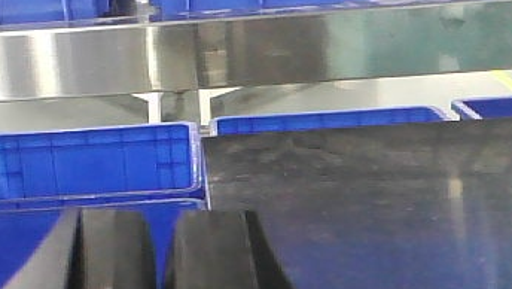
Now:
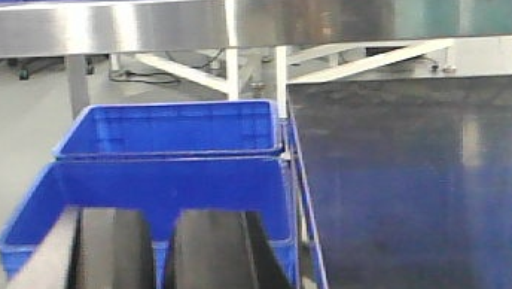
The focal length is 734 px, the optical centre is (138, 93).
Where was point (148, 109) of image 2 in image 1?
[49, 136]
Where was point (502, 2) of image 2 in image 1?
[473, 28]
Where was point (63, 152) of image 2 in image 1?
out of view
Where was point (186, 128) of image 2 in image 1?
[94, 158]
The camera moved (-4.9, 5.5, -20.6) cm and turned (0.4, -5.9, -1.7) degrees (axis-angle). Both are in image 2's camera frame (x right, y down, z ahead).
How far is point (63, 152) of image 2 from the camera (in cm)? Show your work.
Same point in image 1: out of view, so can't triangulate
Depth ≈ 133.0 cm
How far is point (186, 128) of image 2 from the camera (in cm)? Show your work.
Same point in image 1: (94, 158)
Lens distortion: small
Corrected for the turn = (94, 158) rotated by (-0.4, 5.9, 1.7) degrees = (168, 163)
Parallax in y = 163 − 128 = 35 px
Pixels from centre = 163 − 93 = 70 px
Depth = (focal length × move down − pixels from centre × move ahead) / parallax = (734 × 5.5 − 70 × (-20.6)) / 35 = (4037 − (-1442)) / 35 = 5479 / 35 = 156.5 cm
